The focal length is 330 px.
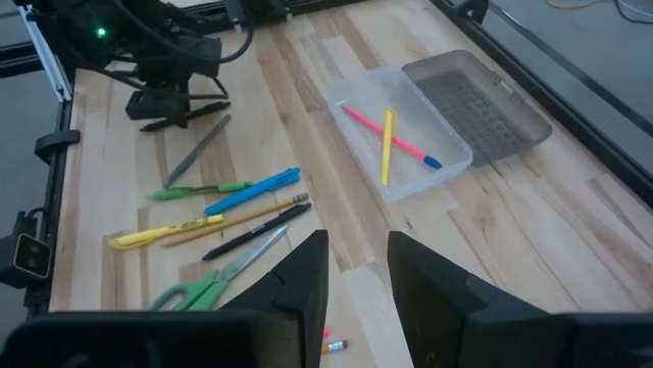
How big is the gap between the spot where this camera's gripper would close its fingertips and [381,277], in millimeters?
289

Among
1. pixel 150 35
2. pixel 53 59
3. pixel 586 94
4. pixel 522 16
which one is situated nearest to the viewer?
pixel 150 35

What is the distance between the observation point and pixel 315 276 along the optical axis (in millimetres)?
74

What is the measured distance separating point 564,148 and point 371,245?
32.9cm

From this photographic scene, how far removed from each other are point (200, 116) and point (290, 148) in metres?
0.166

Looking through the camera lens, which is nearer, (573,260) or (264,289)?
(264,289)

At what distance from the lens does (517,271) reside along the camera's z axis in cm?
38.1

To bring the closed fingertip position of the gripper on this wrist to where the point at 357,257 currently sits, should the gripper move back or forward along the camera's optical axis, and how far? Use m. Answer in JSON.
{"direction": "forward", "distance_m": 0.285}

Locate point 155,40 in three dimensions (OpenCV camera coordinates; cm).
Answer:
(-20.3, -17.3, 39.2)

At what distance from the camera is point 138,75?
0.428 meters

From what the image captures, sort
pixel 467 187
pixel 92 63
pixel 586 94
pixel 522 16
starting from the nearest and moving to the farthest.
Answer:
pixel 92 63
pixel 467 187
pixel 586 94
pixel 522 16

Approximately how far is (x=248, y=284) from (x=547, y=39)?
2.640m

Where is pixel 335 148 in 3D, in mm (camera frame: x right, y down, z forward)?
(13, -55, 490)

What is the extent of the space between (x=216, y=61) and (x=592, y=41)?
2.694 meters

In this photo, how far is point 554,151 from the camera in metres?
0.478

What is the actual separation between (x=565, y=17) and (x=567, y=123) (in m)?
2.507

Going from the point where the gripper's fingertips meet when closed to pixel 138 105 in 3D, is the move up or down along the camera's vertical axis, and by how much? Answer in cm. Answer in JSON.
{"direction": "up", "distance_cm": 11.6}

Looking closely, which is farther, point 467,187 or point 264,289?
point 467,187

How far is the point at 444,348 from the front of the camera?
2.66 inches

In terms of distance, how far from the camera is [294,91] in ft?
1.844

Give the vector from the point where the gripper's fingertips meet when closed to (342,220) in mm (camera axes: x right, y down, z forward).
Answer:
(10, 25, 314)

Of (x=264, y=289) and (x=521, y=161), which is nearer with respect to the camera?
(x=264, y=289)

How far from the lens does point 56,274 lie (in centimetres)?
38.9

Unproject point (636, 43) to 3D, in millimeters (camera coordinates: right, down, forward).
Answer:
(2013, -923, 2139)

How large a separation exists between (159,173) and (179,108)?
10.1cm

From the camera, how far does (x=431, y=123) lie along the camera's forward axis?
1.620 ft

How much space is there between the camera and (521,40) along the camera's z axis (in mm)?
2206
